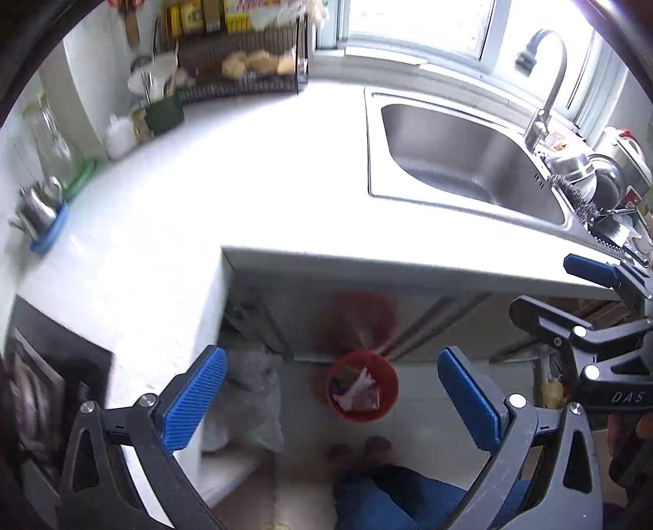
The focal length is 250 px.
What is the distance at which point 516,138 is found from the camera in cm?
46.4

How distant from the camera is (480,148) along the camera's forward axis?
538mm

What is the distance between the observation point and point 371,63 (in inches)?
18.85

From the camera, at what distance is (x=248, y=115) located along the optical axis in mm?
403

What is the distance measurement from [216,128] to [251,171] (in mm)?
191

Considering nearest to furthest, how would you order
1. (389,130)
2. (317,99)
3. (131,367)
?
(131,367)
(317,99)
(389,130)

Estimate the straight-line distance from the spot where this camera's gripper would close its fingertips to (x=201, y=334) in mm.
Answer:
153

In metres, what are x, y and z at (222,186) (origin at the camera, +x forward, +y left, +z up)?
(0.293, 0.143, 0.115)

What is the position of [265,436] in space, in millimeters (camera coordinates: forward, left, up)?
(654, 209, -522)

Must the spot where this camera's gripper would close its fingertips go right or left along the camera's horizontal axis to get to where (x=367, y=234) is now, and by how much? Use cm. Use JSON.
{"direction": "right", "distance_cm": 3.9}

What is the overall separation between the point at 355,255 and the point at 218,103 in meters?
0.529

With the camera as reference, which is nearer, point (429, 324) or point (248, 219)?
point (248, 219)

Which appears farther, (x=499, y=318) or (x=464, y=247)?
(x=499, y=318)

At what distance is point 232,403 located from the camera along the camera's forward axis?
57.1 cm

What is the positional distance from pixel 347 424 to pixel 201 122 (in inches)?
41.64

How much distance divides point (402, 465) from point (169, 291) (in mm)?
1018

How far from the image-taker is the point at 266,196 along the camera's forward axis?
0.927 feet

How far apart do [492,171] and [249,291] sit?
700mm

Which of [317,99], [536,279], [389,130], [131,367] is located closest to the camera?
[131,367]

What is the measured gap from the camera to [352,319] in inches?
19.28

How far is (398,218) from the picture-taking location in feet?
0.891

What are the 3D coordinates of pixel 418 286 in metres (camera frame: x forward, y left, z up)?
(0.283, -0.103, -0.016)

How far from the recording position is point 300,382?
915 millimetres

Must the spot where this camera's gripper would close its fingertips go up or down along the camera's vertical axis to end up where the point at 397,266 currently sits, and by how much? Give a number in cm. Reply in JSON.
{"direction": "up", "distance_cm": 4.3}

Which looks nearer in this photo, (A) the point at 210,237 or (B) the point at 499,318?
(A) the point at 210,237

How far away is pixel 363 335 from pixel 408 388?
1.649 feet

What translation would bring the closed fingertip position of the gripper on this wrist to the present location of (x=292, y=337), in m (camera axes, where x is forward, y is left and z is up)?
(0.515, 0.101, -0.136)
